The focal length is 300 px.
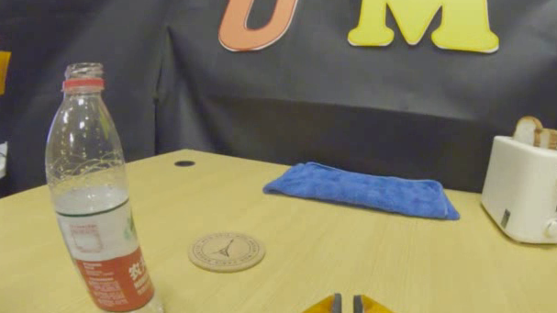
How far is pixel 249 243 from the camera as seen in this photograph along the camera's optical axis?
0.355 m

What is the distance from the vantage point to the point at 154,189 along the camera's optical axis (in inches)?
22.18

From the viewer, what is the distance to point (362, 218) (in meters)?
0.442

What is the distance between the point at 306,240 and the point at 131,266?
24.5 cm

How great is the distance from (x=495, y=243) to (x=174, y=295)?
16.85 inches

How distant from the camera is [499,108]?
18.42 inches

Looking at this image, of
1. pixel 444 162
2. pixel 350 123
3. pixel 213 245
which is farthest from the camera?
pixel 350 123

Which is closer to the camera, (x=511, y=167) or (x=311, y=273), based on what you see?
(x=311, y=273)

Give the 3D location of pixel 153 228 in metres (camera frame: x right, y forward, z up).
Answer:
(-0.191, 0.395, -0.113)

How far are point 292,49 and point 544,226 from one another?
739 millimetres

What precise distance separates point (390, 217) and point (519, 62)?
0.460 metres

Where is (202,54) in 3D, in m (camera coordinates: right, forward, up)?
(-0.282, 0.937, 0.393)

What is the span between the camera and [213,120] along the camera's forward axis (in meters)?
0.943

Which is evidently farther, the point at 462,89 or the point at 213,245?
the point at 462,89

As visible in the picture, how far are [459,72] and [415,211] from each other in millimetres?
359

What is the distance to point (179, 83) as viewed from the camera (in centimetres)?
102.1

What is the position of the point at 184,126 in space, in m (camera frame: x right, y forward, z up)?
(-0.349, 1.032, 0.126)

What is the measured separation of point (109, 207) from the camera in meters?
0.172

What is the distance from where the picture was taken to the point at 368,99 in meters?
0.642

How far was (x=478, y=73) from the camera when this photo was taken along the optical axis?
0.485 metres

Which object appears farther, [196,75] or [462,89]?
[196,75]

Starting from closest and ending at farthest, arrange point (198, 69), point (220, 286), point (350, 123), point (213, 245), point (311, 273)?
point (220, 286)
point (311, 273)
point (213, 245)
point (350, 123)
point (198, 69)

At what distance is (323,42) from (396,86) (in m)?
0.239
